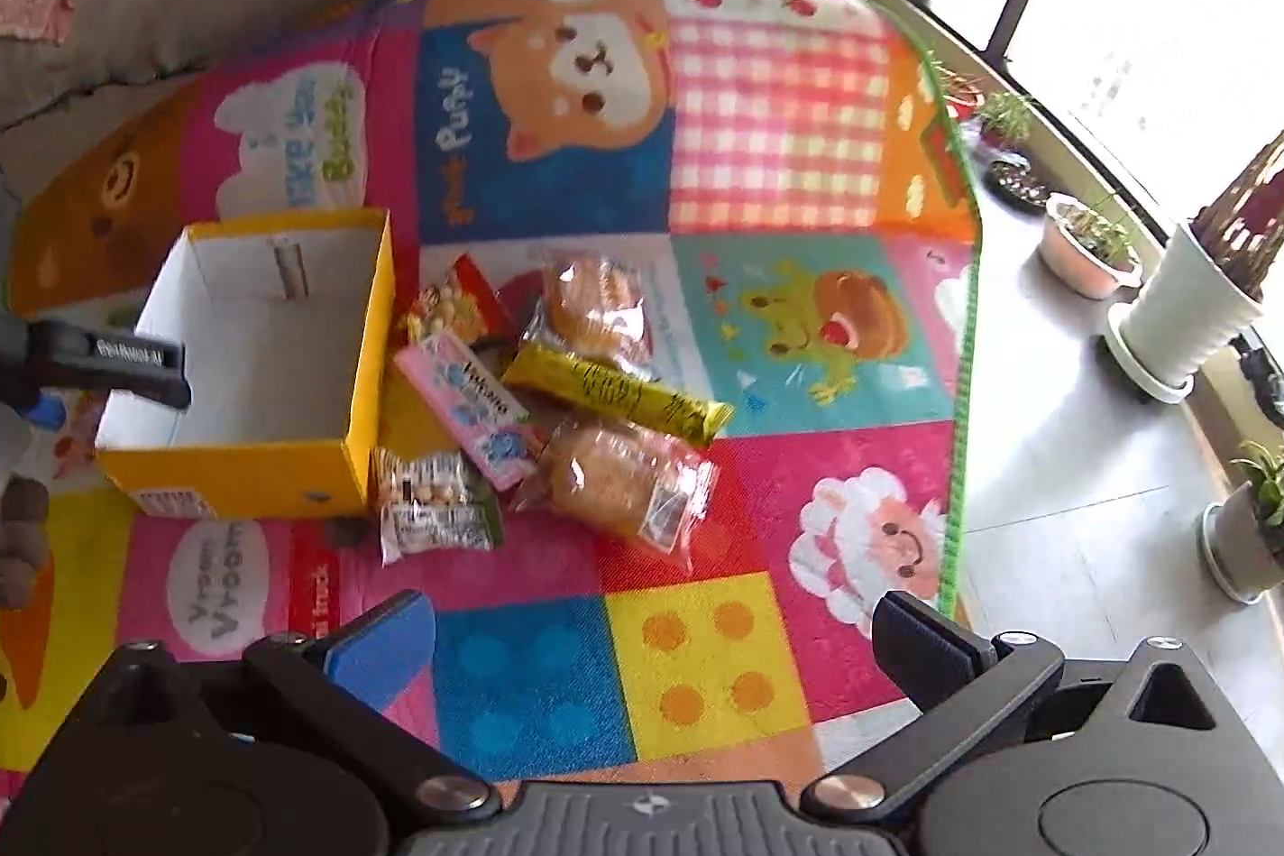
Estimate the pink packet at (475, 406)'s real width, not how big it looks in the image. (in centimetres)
Approximately 4 centimetres.
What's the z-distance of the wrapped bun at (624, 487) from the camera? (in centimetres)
36 centimetres or so.
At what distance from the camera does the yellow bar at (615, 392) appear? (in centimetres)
40 centimetres or so.
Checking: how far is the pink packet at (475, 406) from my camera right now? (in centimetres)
40 centimetres or so.
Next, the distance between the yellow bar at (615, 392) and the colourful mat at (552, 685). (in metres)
Approximately 0.17 metres.
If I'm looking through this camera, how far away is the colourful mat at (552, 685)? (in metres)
Somewhere near 0.33 metres.
